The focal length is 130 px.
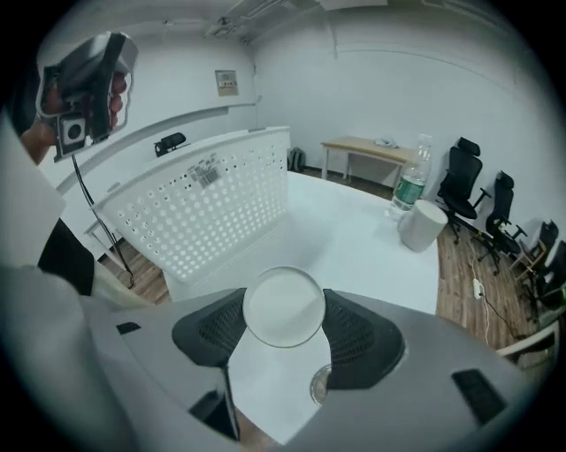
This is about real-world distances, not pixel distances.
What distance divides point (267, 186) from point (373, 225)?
0.910 ft

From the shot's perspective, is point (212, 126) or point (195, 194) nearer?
point (195, 194)

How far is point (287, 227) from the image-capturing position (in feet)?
1.093

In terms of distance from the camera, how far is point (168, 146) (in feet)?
4.214

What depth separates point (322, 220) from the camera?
34.1 centimetres

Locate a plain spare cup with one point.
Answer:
(422, 226)

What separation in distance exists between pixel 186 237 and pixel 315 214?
0.301 m

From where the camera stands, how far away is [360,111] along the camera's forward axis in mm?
1452

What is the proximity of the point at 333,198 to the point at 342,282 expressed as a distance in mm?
280

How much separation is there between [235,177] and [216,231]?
0.335ft

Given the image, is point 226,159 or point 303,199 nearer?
point 226,159

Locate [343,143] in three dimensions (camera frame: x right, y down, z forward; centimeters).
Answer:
(65.9, -91.1, 127.3)

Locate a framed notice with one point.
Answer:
(227, 81)

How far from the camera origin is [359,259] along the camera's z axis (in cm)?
24.2

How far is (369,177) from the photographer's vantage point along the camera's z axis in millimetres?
1989

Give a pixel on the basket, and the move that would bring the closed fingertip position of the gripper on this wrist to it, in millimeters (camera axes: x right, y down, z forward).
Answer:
(202, 212), offset (-121, -74, 86)

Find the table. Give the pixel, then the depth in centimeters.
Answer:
(354, 233), 29.4 centimeters

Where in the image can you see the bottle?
[409, 184]

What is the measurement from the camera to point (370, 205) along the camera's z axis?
0.368m

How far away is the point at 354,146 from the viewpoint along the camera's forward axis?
3.684ft

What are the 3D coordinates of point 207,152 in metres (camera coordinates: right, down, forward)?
(-0.103, -0.099, 0.152)

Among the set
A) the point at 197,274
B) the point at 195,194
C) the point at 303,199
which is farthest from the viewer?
the point at 303,199

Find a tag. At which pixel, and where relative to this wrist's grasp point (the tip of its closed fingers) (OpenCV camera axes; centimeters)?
(206, 169), offset (-10.2, -13.2, 5.9)
